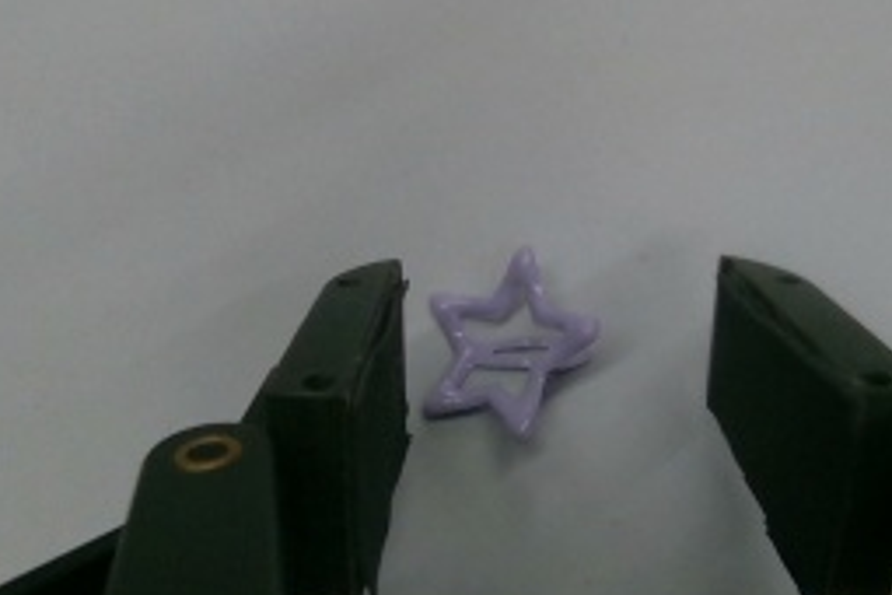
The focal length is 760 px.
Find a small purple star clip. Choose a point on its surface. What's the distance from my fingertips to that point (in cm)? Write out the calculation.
Where the fingertips would meet: at (544, 327), depth ≈ 11.4 cm
Small purple star clip: at (547, 355), depth ≈ 12.0 cm
Ahead = object depth - fingertip depth = 12.0 - 11.4 = 0.6 cm
Right of the fingertips ≈ 0.1 cm
Down from the fingertips ≈ 0.5 cm
Straight-line distance = √(ahead² + right² + down²) = √(0.6² + 0.1² + 0.5²) = 0.8 cm
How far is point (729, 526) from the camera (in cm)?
10.9
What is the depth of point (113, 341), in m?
0.13
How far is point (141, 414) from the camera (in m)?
0.12
